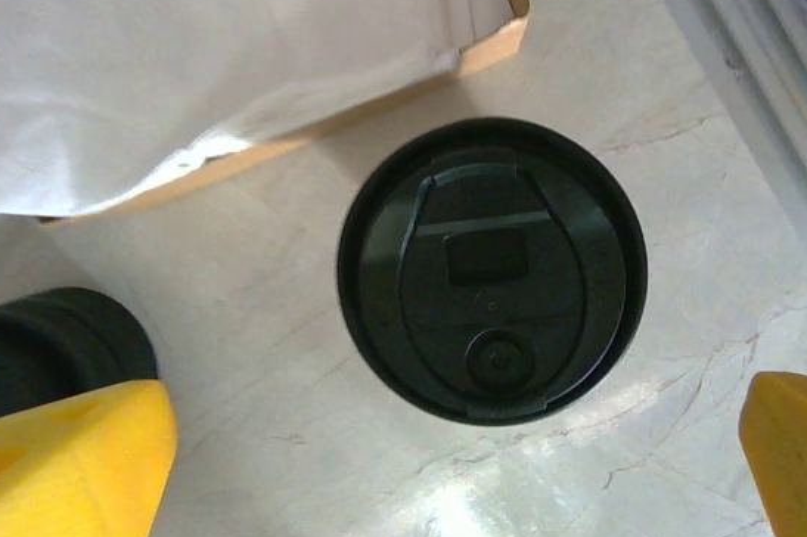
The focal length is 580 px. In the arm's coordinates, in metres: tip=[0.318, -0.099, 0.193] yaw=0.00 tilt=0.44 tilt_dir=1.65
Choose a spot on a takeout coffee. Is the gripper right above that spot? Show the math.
Takeout coffee: at (490, 270)
Going straight down, the gripper lands at: (462, 320)
Error right in the image ≈ 0.007 m
Error up in the image ≈ 0.013 m
Image right, in the arm's axes = (cos(yaw), sin(yaw)) = (cos(0.00), sin(0.00)) = (1.000, 0.000)
Image up, in the arm's axes = (-sin(yaw), cos(yaw)) = (0.000, 1.000)
Move = error right × image right + error up × image up = 0.007 × (1.000, 0.000) + 0.013 × (0.000, 1.000) = (0.007, 0.013) m
Target = tip + move = (0.318, -0.099) + (0.007, 0.013) = (0.325, -0.086) m
Length of the move = √(0.007² + 0.013²) = 0.015 m
Lined up (within 0.02 m)? 0.015 < 0.02, so yes
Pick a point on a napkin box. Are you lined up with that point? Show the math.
Napkin box: at (204, 0)
Going straight down, the gripper lands at: (462, 320)
Error right in the image ≈ -0.110 m
Error up in the image ≈ 0.115 m
Image right, in the arm's axes = (cos(yaw), sin(yaw)) = (cos(0.00), sin(0.00)) = (1.000, 0.000)
Image up, in the arm's axes = (-sin(yaw), cos(yaw)) = (0.000, 1.000)
Move = error right × image right + error up × image up = -0.110 × (1.000, 0.000) + 0.115 × (0.000, 1.000) = (-0.110, 0.115) m
Target = tip + move = (0.318, -0.099) + (-0.110, 0.115) = (0.208, 0.016) m
Length of the move = √((-0.110)² + 0.115²) = 0.159 m
Lined up (within 0.02 m)? 0.159 ≥ 0.02, so no
